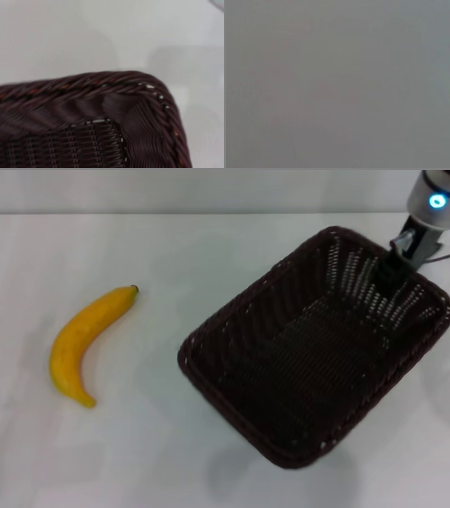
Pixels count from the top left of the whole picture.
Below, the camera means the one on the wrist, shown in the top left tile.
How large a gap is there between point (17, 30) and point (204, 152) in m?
0.30

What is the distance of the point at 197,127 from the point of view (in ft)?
0.96

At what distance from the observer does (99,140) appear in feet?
0.89

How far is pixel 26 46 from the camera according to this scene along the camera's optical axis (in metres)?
0.29

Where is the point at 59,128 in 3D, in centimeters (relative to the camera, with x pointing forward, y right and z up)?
(26.8, -6.9, -5.6)

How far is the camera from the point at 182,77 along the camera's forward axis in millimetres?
304

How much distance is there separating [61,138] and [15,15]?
0.591 ft

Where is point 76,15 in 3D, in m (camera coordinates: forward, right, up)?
(0.306, -0.055, 0.098)

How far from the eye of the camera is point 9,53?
0.29m

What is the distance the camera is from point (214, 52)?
1.035ft

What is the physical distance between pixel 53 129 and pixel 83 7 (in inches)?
6.90

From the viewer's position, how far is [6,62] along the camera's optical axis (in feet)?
0.93

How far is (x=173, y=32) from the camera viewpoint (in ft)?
1.03

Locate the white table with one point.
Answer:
(70, 35)

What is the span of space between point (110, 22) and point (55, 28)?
0.08 metres
